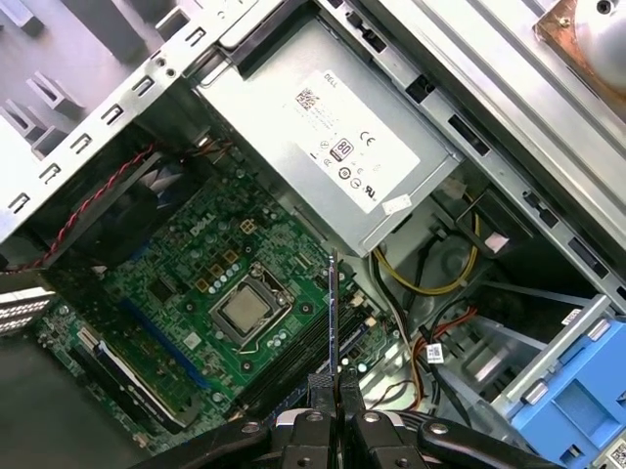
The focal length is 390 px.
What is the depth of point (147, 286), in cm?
35.2
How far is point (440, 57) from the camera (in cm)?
19.6
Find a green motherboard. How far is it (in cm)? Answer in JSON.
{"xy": [211, 317], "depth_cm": 35.2}
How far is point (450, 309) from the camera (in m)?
0.356
